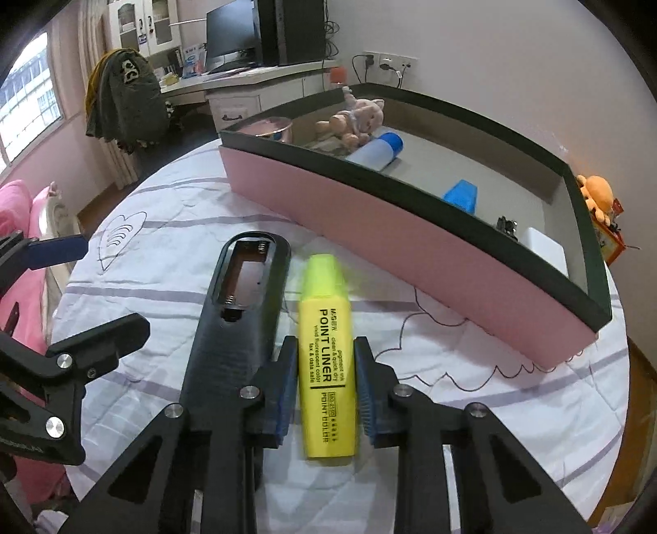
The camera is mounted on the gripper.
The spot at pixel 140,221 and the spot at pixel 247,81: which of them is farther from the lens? The spot at pixel 247,81.
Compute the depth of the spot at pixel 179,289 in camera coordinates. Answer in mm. 139 mm.
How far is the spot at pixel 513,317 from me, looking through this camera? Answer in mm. 103 mm.
